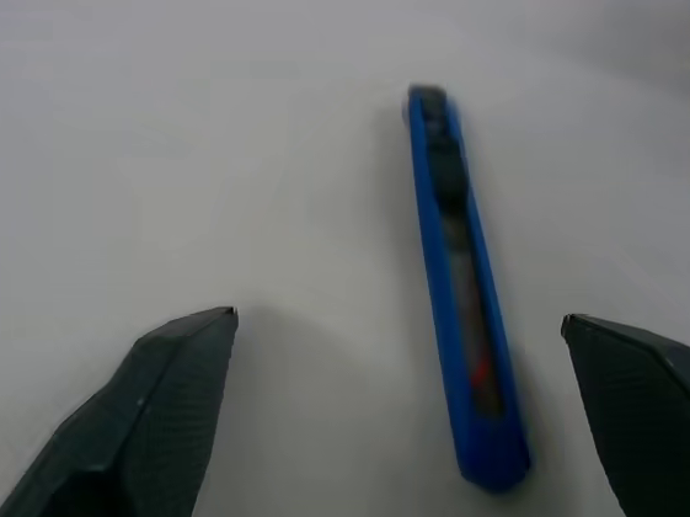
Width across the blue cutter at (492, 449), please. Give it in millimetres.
15 millimeters
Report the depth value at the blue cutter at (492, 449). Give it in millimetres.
97 millimeters
